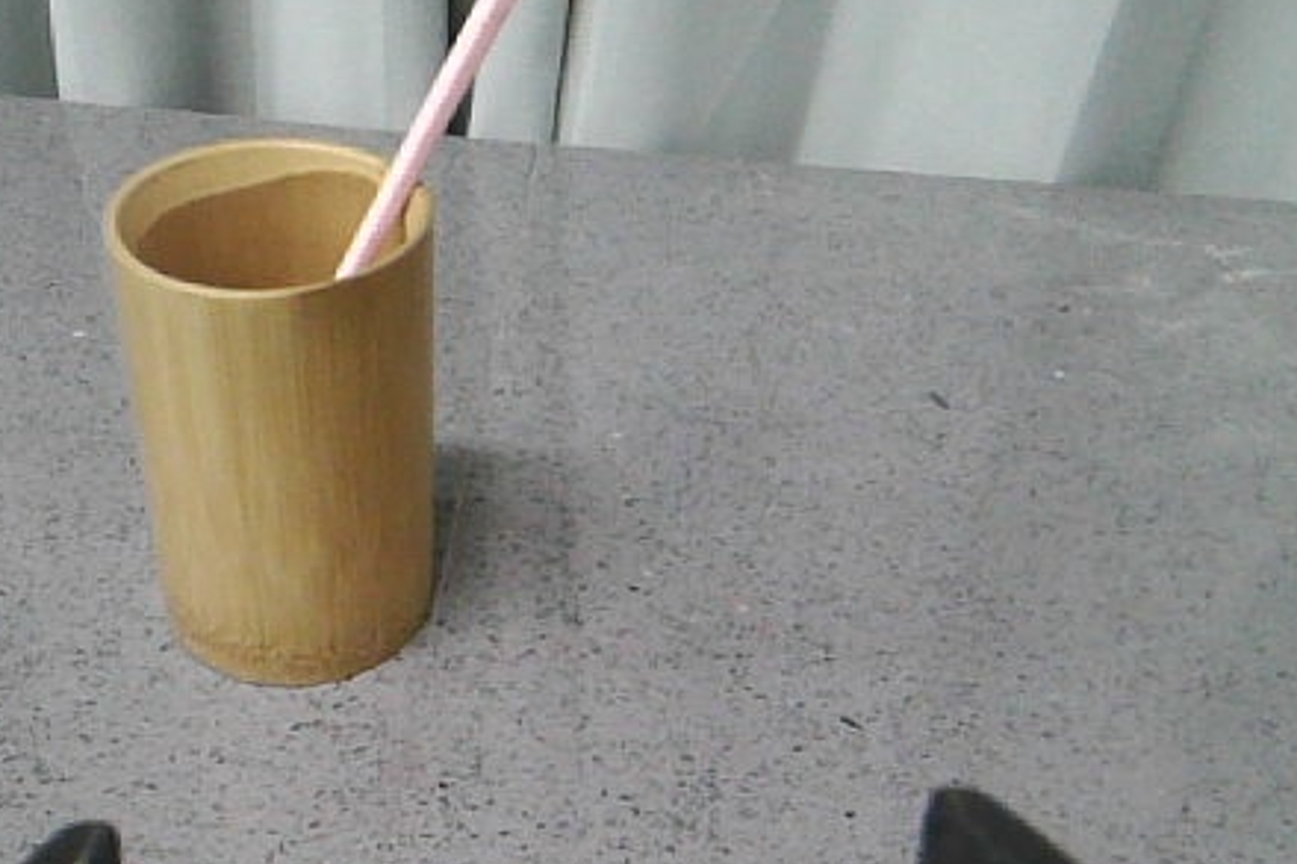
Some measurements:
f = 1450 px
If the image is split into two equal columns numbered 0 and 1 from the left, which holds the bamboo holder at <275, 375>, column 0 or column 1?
Column 0.

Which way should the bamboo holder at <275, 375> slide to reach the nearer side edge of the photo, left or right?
Left.

